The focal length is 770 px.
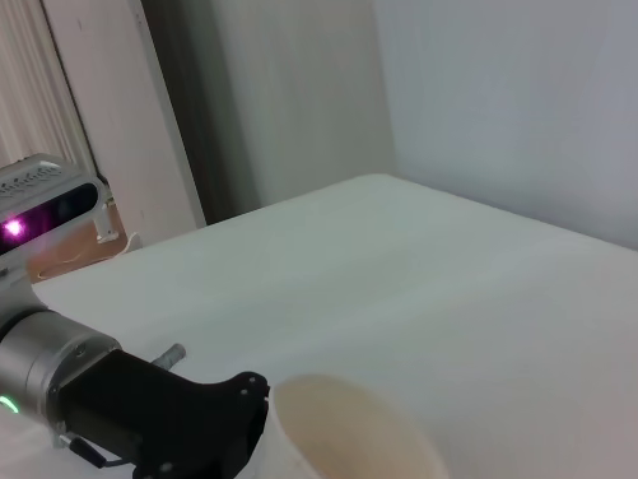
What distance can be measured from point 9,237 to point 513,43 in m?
0.563

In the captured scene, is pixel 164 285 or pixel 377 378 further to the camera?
pixel 164 285

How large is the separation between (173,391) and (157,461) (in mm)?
45

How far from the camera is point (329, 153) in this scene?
1315mm

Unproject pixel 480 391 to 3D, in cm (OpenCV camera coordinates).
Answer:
(11.0, 10.4, 52.9)

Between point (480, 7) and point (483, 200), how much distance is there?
0.218 meters

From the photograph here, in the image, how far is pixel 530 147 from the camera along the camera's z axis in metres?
0.807

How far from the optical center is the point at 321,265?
30.71 inches

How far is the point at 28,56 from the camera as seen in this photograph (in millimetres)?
2818

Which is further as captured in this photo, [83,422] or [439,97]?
[439,97]

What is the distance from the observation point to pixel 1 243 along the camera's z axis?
0.382 m

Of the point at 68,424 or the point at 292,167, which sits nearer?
the point at 68,424

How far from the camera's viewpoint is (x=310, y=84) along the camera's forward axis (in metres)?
1.299

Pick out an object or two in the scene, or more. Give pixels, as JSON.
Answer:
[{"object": "cup", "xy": [348, 468]}]

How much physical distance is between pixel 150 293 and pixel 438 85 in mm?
413

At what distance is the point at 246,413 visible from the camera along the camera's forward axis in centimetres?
36.6

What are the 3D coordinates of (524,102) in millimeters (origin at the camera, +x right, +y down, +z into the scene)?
(207, -139, 796)

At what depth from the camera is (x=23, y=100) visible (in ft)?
9.466
